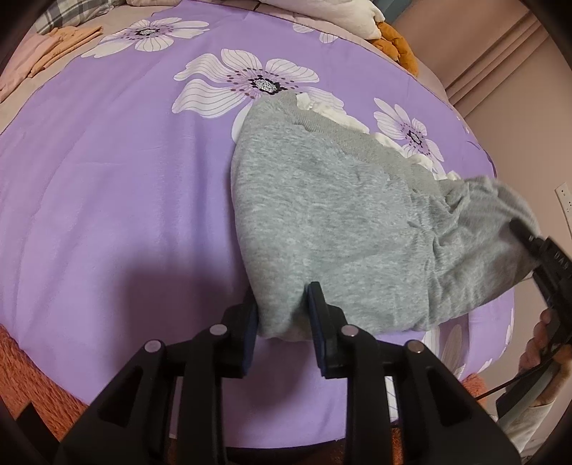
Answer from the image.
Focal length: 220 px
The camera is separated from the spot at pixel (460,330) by 21 cm.
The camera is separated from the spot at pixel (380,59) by 41 cm.
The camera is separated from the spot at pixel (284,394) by 11 cm.
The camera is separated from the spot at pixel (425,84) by 63 cm.
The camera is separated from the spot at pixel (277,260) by 12 cm.
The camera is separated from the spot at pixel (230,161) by 17 cm.
